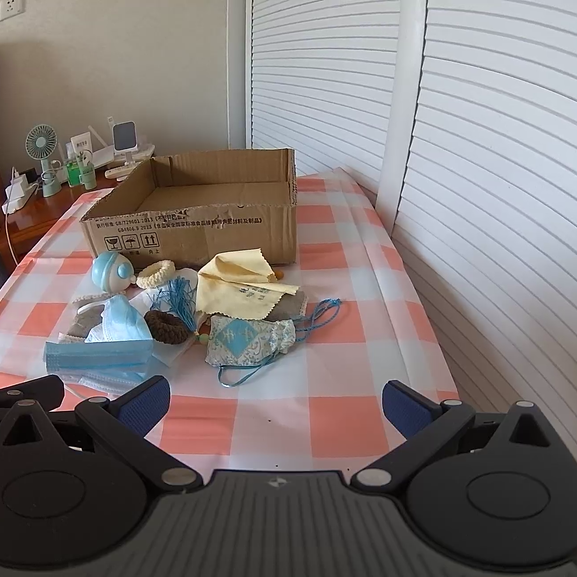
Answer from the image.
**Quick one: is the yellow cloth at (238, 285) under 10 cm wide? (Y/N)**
Y

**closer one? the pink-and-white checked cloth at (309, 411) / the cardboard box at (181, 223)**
the pink-and-white checked cloth

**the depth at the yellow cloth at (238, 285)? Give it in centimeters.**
33.0 cm

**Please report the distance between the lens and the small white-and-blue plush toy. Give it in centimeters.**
31.9 cm

